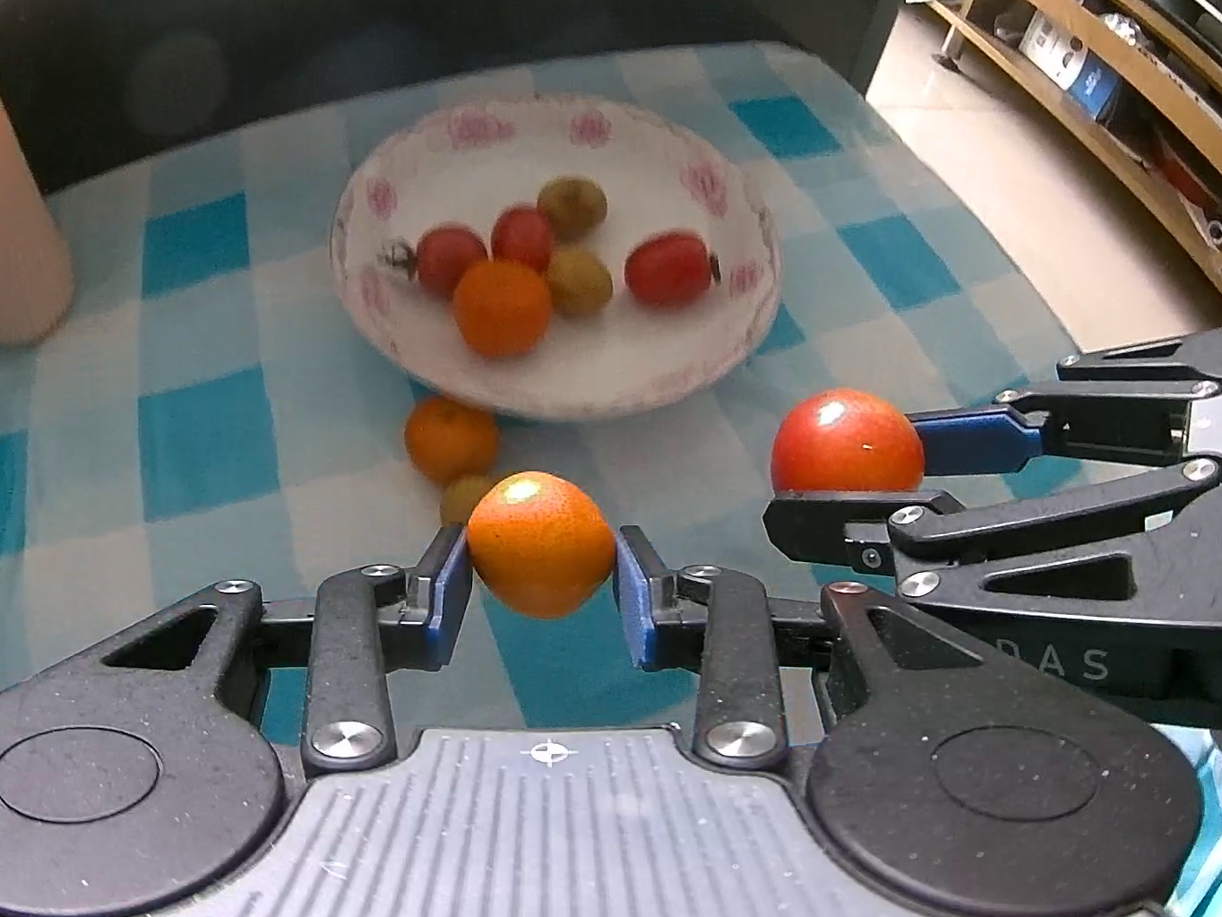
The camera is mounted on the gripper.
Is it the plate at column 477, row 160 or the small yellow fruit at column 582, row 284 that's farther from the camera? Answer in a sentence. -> Of the two, the plate at column 477, row 160 and the small yellow fruit at column 582, row 284, the farther is the plate.
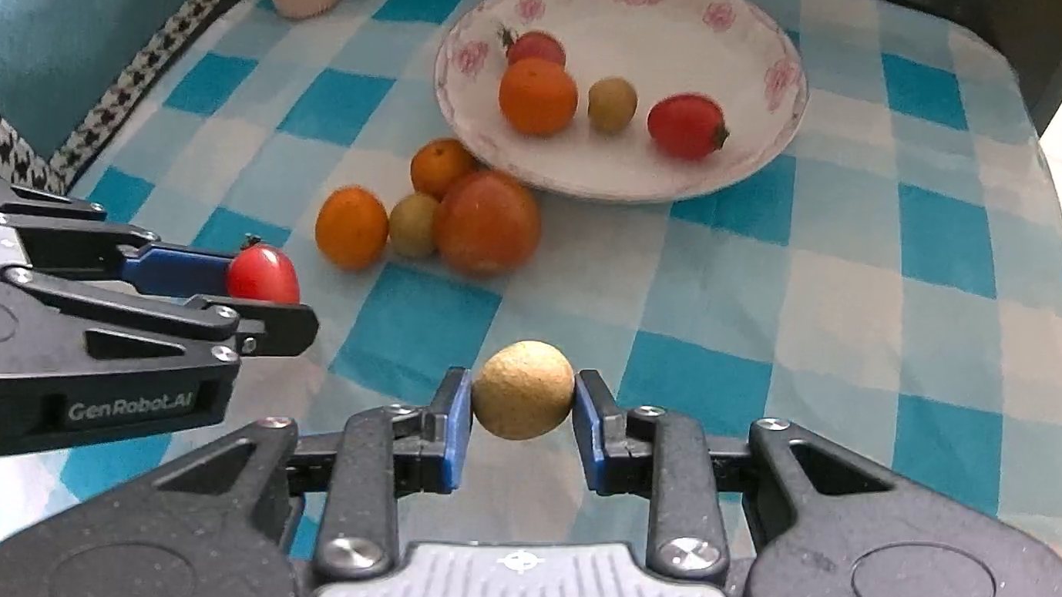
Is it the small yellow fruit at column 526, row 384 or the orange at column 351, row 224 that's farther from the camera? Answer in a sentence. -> Of the two, the small yellow fruit at column 526, row 384 and the orange at column 351, row 224, the farther is the orange.
